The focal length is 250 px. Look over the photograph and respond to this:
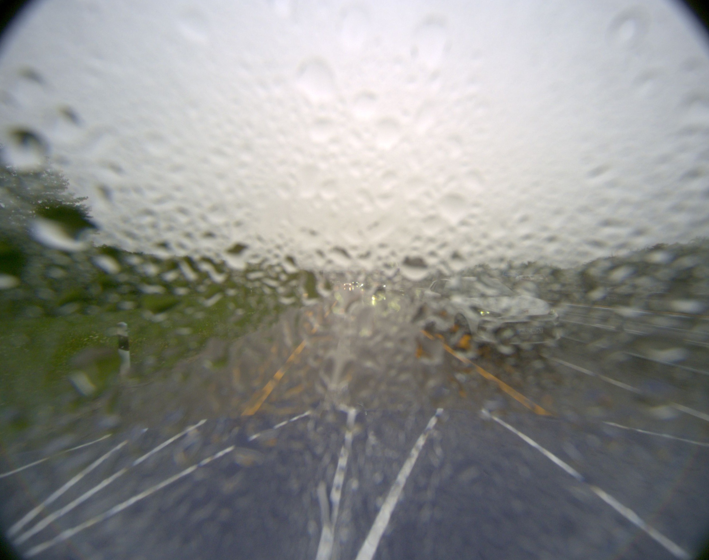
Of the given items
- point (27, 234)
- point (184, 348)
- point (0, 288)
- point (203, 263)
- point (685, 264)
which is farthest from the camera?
point (203, 263)

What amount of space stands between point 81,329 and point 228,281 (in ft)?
123

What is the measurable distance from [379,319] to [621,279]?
2049 inches

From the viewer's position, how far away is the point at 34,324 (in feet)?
39.5

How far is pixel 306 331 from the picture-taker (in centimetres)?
880

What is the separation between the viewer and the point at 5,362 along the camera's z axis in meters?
5.74

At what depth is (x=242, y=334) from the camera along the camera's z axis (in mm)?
8343

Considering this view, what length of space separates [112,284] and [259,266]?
150 ft

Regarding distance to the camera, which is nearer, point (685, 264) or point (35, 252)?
point (35, 252)

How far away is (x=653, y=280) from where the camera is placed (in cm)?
3462

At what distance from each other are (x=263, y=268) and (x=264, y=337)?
56318mm

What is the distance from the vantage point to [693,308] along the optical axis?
9887 mm

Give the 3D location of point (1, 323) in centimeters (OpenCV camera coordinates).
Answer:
(-1730, 215, 1241)

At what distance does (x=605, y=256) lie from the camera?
1858 inches

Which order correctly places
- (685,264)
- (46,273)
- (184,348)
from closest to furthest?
(184,348) → (46,273) → (685,264)

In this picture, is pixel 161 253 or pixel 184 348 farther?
pixel 161 253

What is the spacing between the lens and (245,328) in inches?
377

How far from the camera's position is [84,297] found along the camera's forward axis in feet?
49.7

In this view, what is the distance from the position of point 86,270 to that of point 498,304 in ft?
71.3

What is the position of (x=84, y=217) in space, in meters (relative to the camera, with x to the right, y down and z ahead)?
(-19.48, -4.53, 18.34)

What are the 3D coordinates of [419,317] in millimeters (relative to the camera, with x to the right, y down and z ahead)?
(2383, 1367, 9199)

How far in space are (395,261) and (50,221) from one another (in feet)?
157

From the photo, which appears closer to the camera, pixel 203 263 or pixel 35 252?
pixel 35 252
